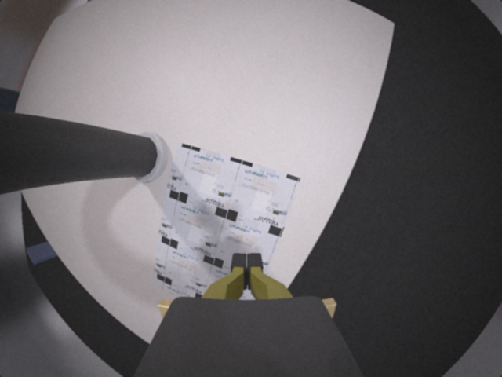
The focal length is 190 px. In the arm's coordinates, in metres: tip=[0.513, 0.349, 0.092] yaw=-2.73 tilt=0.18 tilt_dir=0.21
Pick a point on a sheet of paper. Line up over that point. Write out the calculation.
Sheet of paper: pixel (217, 218)
Where the gripper would land: (264, 219)
Gap right in the image ~ -0.076 m
Gap up in the image ~ -0.003 m
Image right, in the arm's axes = (cos(yaw), sin(yaw)) = (cos(-2.73), sin(-2.73)) = (-0.916, -0.400)
Image up, in the arm's axes = (-sin(yaw), cos(yaw)) = (0.400, -0.916)
Move = gap right * image right + gap up * image up = -0.076 * (-0.916, -0.400) + (-0.003) * (0.400, -0.916) = (0.068, 0.033) m
Goal = tip + move = (0.513, 0.349) + (0.068, 0.033) = (0.581, 0.382) m
Distance to move = sqrt(0.068**2 + 0.033**2) = 0.076 m
Lined up before moving (within 0.02 m)? 0.076 >= 0.02, so no
